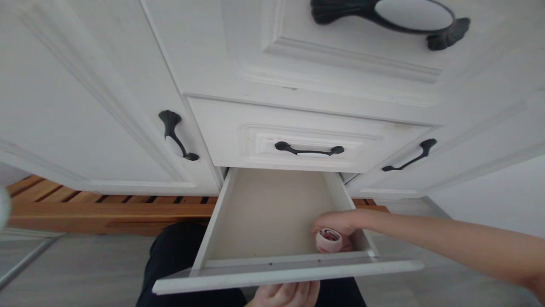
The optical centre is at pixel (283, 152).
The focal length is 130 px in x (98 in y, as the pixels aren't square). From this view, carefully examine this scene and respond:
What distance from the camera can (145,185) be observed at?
1.200 ft

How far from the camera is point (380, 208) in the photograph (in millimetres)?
569

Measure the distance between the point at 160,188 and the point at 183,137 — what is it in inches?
11.99

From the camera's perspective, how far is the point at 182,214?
0.440 meters

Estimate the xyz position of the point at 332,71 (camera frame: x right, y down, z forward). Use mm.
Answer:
(53, -116, 143)

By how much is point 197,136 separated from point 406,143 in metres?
0.400

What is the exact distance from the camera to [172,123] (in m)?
0.187

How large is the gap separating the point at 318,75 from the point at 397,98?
0.381 feet

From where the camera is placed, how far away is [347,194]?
1.320 feet

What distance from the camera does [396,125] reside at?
0.222 meters

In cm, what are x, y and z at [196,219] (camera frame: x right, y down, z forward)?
(-29.0, 29.9, 43.6)

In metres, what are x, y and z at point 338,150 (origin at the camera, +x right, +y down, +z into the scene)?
(0.108, -0.002, 0.261)

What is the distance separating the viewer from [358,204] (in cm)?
61.0

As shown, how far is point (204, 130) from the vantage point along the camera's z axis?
0.215 meters

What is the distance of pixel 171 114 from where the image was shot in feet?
0.599

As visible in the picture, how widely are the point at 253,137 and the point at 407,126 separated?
267mm

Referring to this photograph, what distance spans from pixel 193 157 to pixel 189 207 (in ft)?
1.176
